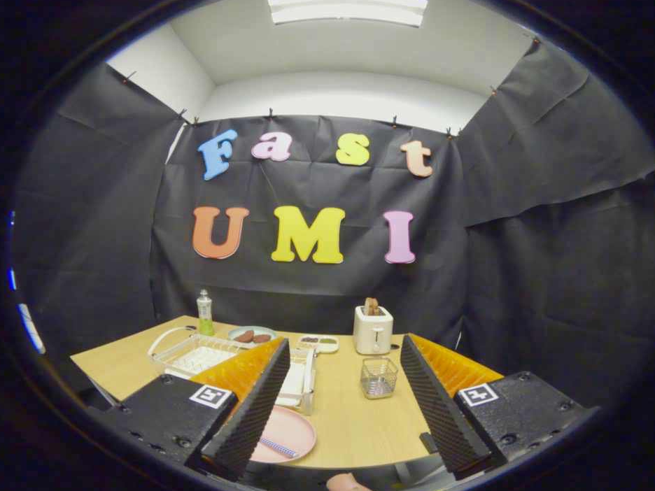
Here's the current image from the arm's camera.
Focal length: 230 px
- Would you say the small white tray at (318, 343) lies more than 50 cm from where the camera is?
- Yes
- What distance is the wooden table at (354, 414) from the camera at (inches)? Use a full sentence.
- Looking through the camera, the wooden table at (354, 414) is about 13 in away.
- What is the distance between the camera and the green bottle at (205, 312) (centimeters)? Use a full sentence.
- The green bottle at (205, 312) has a depth from the camera of 76 cm.
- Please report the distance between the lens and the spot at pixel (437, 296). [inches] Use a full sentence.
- The distance between the lens and the spot at pixel (437, 296) is 42 in.
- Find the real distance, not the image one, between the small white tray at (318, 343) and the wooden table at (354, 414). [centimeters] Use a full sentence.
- As the crow flies, the small white tray at (318, 343) to the wooden table at (354, 414) is 46 cm.
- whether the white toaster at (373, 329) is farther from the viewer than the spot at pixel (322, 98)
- No
